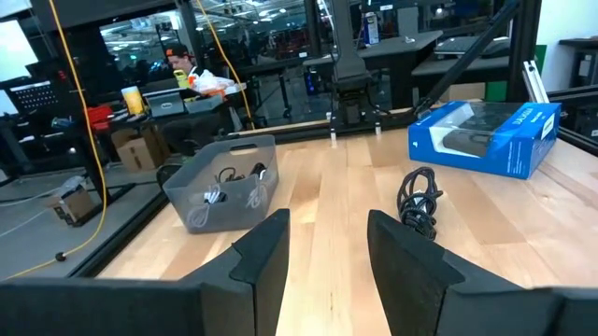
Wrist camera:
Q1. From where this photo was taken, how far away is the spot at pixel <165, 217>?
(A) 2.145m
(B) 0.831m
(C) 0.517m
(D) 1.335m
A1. C

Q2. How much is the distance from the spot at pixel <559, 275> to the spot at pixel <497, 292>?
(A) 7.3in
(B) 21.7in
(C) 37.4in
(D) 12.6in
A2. D

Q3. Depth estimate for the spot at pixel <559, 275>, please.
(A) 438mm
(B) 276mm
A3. B

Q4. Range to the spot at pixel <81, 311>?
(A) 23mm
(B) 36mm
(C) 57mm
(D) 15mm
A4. B

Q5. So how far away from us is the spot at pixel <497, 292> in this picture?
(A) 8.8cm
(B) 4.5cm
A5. B

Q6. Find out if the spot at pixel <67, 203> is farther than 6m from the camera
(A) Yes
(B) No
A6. B

